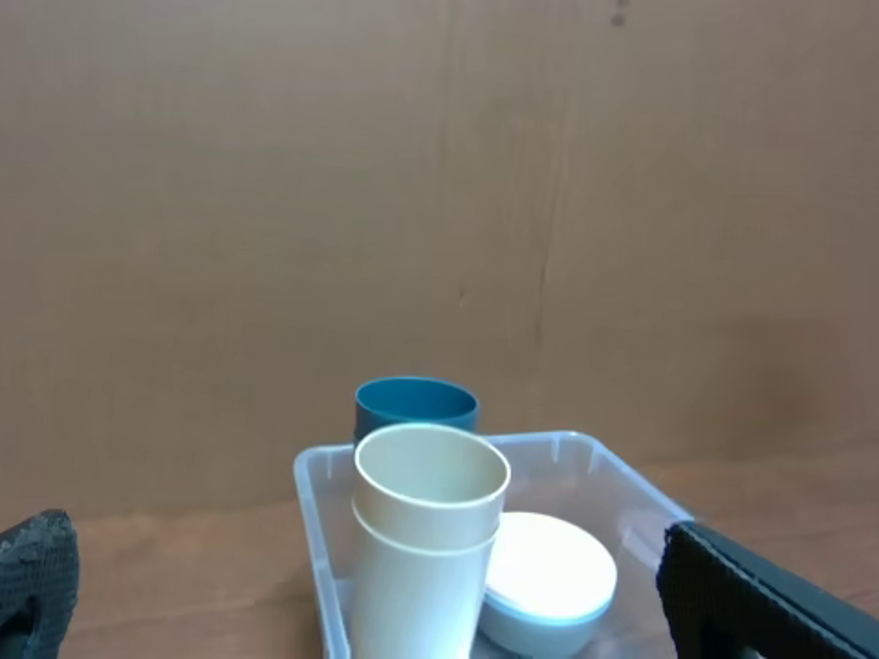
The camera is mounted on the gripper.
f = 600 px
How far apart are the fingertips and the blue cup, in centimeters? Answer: ~38.2 cm
